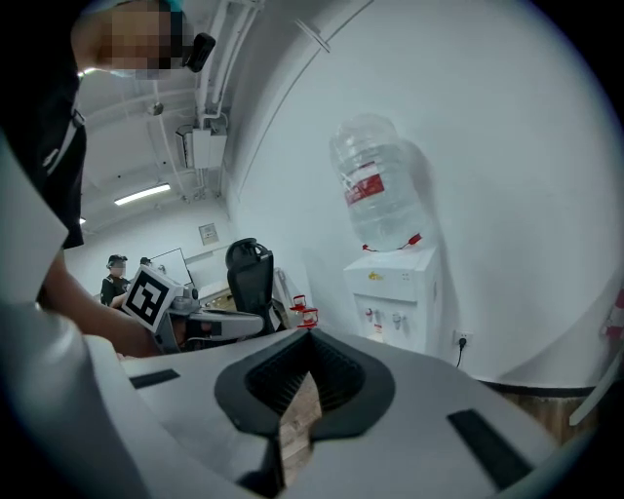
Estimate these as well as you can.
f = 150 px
How much further from the camera does point [207, 260] appear to be than point [226, 148]? [m] Tell me briefly.
Around 1.37 m deeper.
Q: distance between point [257, 196] and point [185, 208]? [m] Tell me briefly.
approx 3.03 m
How far off is point [432, 194] from whoever took this picture? [m] Tell me briefly.
0.35 m from the camera.
i need the depth for point [257, 196]
[m] Tell me briefly.
Roughly 1.44 m.
Is point [242, 162] more than 0.8 m from where the picture was taken? Answer yes or no.
Yes.
For this photo, is point [185, 208] or point [222, 144] closer to the camera? Tell me briefly.
Point [222, 144] is closer to the camera.
how far is it point [226, 148] to point [242, 162]
[m] Tell me briefly.
Roughly 0.79 m.
